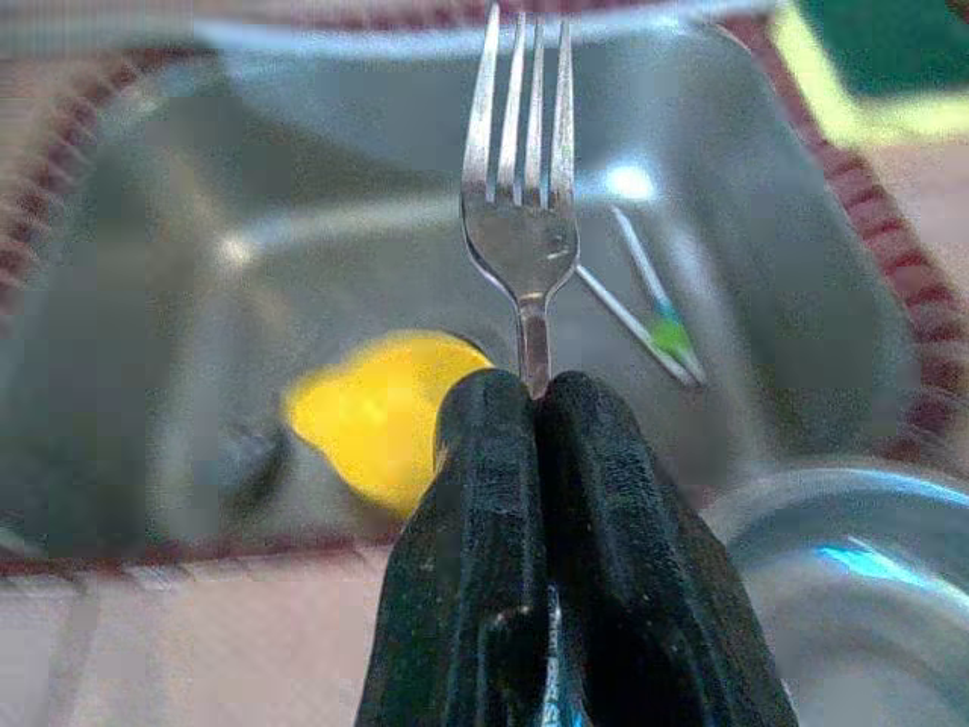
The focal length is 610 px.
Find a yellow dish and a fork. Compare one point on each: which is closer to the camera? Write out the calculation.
Yellow dish: at (365, 409), depth ~ 35.7 cm
Fork: at (520, 223), depth ~ 13.2 cm
Compare the depths: 13.2 < 35.7
Answer: fork
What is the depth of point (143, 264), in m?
0.374
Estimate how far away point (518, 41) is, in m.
0.127
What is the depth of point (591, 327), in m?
0.437
